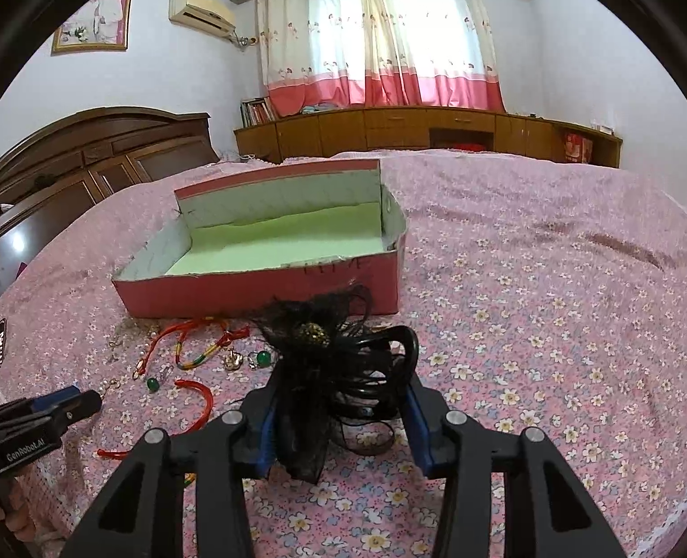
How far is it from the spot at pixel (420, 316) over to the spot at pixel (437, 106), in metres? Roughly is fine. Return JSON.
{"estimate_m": 2.33}
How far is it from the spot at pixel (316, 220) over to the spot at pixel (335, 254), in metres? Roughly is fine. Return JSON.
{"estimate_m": 0.07}
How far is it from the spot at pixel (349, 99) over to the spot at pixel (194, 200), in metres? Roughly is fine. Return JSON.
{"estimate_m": 2.39}
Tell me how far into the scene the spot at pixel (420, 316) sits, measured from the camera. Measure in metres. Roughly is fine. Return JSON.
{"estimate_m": 0.19}
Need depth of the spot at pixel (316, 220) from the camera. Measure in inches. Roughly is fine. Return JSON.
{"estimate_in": 13}
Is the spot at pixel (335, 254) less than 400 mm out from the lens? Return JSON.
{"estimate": true}
